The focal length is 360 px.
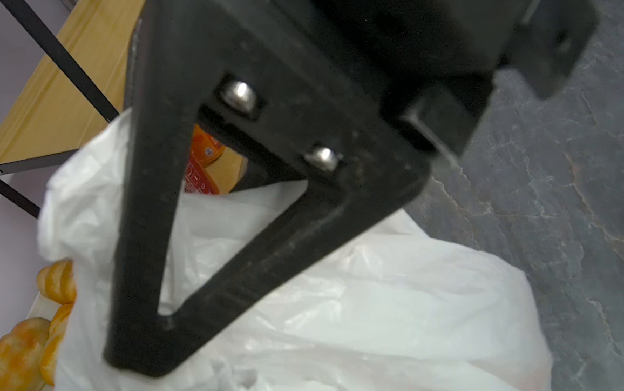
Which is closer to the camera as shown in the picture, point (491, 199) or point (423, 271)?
point (423, 271)

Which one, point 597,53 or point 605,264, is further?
point 597,53

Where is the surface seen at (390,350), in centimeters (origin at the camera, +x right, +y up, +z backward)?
(2.1, -4.1, -10.9)

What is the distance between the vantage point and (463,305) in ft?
0.414

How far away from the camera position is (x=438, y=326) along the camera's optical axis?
0.119 metres

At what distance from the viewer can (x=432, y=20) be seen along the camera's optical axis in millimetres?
54

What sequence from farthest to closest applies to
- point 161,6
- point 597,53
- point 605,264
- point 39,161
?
1. point 597,53
2. point 605,264
3. point 39,161
4. point 161,6

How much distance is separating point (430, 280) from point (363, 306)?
0.090 feet

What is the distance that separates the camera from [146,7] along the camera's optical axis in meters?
0.053

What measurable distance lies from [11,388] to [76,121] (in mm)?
275

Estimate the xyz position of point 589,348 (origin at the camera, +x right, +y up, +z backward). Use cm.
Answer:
(17.9, -9.6, -28.1)

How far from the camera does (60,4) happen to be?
53.1 centimetres

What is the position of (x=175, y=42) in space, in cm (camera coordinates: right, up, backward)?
(-2.0, 2.1, -5.1)

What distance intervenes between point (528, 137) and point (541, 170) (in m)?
0.035

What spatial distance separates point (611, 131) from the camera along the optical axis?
361 millimetres

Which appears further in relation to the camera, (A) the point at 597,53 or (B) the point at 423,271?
(A) the point at 597,53

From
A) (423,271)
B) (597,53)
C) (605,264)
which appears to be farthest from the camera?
(597,53)

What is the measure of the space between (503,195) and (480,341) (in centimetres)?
25.4

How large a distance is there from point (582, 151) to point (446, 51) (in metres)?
0.361

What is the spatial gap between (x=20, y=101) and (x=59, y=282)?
0.638 feet

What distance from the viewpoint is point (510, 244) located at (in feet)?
1.082

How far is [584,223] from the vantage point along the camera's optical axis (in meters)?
0.326

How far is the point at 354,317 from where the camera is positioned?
10.7 centimetres
